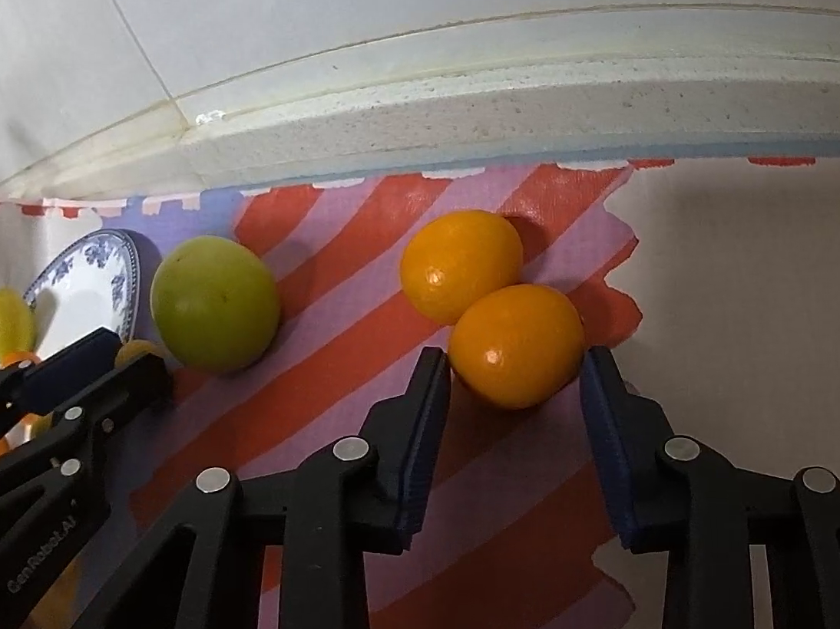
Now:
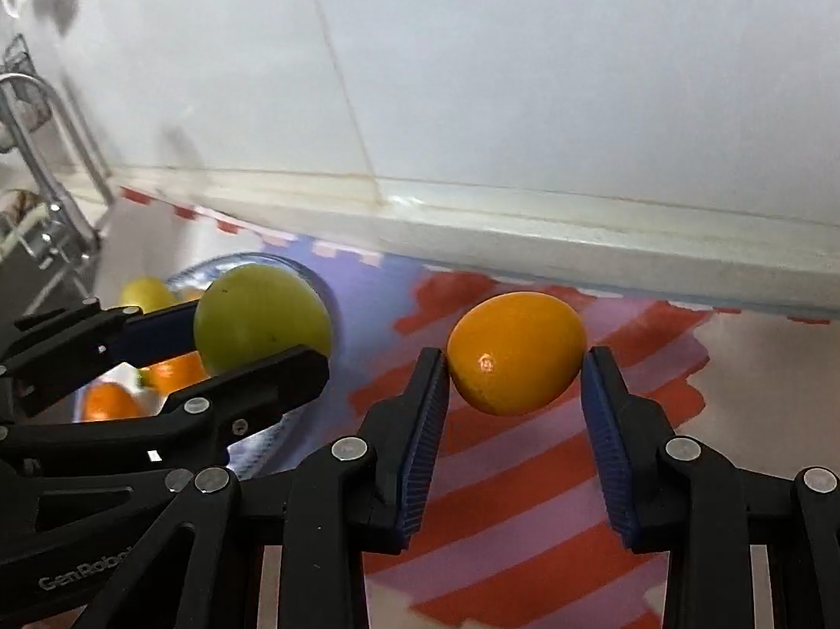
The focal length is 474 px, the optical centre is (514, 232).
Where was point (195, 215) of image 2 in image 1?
[43, 210]
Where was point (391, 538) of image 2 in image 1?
on the gripper
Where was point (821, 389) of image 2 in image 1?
[826, 263]
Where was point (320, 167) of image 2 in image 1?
[127, 109]
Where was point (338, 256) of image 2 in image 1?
[163, 210]
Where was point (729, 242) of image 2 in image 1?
[630, 56]
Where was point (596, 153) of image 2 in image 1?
out of view
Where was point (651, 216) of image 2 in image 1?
[501, 41]
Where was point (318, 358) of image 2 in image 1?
moved
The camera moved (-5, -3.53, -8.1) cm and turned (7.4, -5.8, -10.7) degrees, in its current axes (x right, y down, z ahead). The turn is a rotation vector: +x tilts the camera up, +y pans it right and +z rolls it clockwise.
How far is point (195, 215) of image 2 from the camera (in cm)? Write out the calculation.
Match in image 1: (43, 210)
Lens distortion: too large to triangulate
Estimated depth ≈ 34.5 cm
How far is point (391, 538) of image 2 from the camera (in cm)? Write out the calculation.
Match in image 1: it moves with the camera, so can't triangulate
Estimated depth ≈ 6.4 cm
